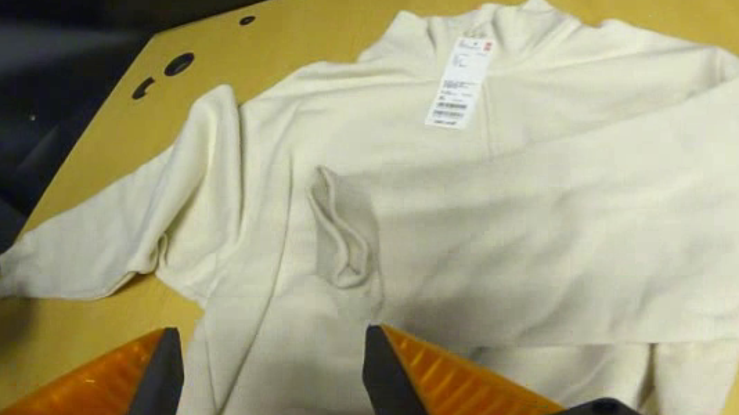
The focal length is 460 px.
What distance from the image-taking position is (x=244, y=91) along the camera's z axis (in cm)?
47.2

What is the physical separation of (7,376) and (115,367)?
361mm

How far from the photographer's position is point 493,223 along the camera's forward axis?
0.29 metres

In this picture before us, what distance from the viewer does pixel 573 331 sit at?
0.722ft

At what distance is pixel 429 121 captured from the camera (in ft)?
1.21

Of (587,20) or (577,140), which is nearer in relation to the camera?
(577,140)

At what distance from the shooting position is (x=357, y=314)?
271 mm

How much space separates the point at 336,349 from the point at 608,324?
15.9 centimetres

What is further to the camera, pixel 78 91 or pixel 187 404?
pixel 78 91

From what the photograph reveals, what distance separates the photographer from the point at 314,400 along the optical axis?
0.24 metres

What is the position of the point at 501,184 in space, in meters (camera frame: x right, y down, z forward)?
(0.094, -0.015, 0.306)

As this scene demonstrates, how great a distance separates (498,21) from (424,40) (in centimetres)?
8.2

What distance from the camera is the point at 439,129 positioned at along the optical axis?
36.0 cm

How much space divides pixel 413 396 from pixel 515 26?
0.40m

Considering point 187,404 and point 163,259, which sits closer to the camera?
point 187,404

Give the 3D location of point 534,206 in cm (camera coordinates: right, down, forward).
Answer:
(11.1, 0.3, 28.5)

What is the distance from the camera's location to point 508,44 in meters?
0.38
